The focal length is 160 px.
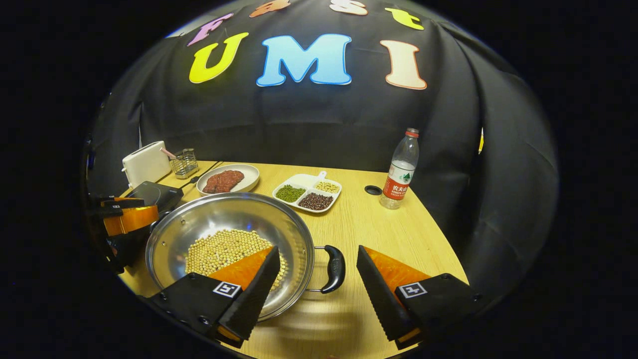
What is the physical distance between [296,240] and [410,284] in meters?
0.18

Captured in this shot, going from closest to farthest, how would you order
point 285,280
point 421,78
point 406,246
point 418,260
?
point 285,280, point 418,260, point 406,246, point 421,78

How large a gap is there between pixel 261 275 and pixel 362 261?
0.09 meters

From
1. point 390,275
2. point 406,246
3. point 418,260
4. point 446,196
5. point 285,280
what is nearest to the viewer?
point 390,275

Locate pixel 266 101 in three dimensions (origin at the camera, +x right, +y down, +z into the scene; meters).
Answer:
(-0.204, -0.354, 0.512)

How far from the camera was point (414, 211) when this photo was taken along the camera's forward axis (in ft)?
1.24

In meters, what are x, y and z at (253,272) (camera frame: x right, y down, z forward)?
(-0.048, 0.073, 0.091)

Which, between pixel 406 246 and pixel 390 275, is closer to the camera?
pixel 390 275

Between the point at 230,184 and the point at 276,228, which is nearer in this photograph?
the point at 276,228

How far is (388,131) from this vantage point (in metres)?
0.54

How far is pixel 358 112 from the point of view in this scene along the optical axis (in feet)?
1.69

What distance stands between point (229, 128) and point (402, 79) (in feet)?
2.42

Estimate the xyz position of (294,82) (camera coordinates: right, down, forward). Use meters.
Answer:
(-0.096, -0.419, 0.469)

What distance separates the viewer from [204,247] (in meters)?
0.21

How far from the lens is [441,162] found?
0.53 metres

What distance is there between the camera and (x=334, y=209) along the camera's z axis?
1.275ft

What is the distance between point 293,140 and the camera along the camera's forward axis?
23.25 inches

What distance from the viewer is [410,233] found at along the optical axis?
30.4 cm

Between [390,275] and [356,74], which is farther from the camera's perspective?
[356,74]

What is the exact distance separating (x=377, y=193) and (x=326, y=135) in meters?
0.30

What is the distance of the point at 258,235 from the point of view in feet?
0.88

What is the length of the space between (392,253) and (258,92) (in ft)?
2.32

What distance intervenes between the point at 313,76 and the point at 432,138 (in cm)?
54.1
